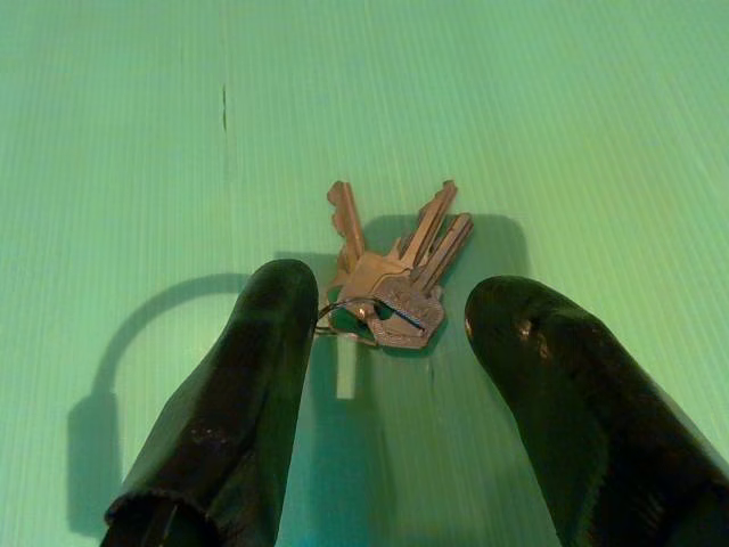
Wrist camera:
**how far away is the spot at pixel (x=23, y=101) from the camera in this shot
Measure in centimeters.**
About 16.1 centimeters from the camera.

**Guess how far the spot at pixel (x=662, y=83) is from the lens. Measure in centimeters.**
That's 14.6 centimeters.

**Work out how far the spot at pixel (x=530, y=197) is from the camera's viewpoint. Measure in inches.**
5.3 inches.

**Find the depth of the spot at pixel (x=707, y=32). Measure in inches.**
Approximately 6.0 inches.

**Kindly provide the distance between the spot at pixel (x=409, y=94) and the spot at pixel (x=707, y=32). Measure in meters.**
Best guess: 0.102 meters.

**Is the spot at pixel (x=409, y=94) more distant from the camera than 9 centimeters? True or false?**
true

